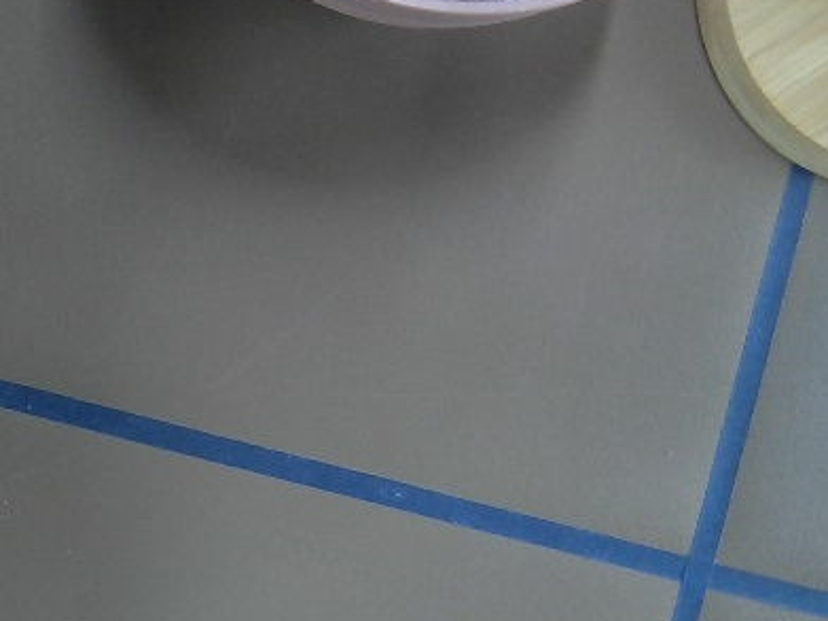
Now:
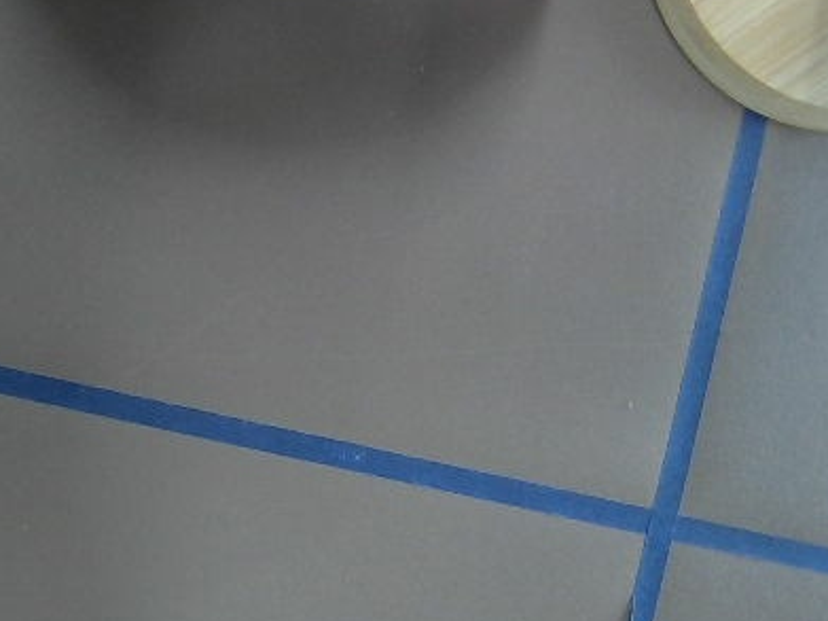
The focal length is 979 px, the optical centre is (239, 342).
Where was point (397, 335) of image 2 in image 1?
[442, 376]
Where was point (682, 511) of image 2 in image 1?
[718, 560]
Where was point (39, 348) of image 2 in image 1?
[89, 376]
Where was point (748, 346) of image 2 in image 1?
[788, 398]
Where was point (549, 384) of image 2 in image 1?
[591, 429]
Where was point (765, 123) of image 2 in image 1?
[812, 179]
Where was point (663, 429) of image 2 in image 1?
[702, 477]
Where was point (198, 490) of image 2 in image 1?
[240, 522]
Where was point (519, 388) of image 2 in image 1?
[561, 432]
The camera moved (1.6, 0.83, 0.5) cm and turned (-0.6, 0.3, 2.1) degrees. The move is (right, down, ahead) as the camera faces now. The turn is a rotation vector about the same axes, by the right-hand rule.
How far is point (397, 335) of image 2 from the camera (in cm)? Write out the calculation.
In image 1: (442, 376)
Lens distortion: small
Corrected for the turn = (442, 376) rotated by (0.6, -0.3, -2.1) degrees = (438, 358)
Parallax in x = 438 - 397 = 41 px
Pixels from centre = 438 - 239 = 199 px
Depth = (focal length * move right - pixels from centre * move ahead) / parallax = (979 * 1.6 - 199 * 0.5) / 41 = (1566.4 - 99.5) / 41 = 1466.9 / 41 = 35.8 cm
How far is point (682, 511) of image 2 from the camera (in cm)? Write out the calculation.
In image 1: (718, 560)
Lens distortion: small
Corrected for the turn = (718, 560) rotated by (0.6, -0.3, -2.1) degrees = (718, 531)
Parallax in x = 718 - 682 = 36 px
Pixels from centre = 718 - 239 = 479 px
Depth = (focal length * move right - pixels from centre * move ahead) / parallax = (979 * 1.6 - 479 * 0.5) / 36 = (1566.4 - 239.5) / 36 = 1326.9 / 36 = 36.9 cm
